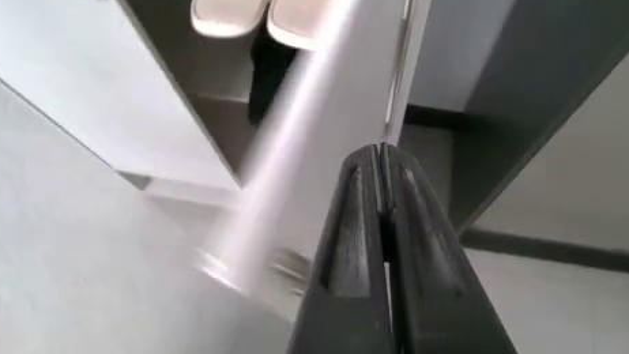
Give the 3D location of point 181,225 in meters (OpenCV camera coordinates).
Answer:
(-0.301, 0.111, 1.036)

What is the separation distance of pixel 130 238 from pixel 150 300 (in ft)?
0.49

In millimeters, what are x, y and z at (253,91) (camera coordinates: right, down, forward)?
(-95, -134, 717)

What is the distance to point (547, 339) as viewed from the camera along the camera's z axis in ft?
2.90

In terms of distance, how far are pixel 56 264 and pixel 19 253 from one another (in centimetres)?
9.7

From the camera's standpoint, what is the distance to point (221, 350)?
957mm

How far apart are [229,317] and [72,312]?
0.35m

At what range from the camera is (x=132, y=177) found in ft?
3.57

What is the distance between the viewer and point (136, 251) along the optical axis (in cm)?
103.7

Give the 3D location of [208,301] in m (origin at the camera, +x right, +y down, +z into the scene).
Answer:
(-0.230, 0.274, 0.990)

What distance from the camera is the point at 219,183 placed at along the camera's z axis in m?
0.92

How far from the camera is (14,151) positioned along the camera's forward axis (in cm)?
116.8

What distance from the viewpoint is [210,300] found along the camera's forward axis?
99.0 cm

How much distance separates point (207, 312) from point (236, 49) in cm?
56.5

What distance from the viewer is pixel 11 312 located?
1.03 metres

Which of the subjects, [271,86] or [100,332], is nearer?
[271,86]

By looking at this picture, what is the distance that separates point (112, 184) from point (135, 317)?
12.71 inches

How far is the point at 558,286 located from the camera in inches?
36.40

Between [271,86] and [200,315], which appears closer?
[271,86]

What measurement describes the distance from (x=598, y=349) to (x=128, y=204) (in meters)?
1.08
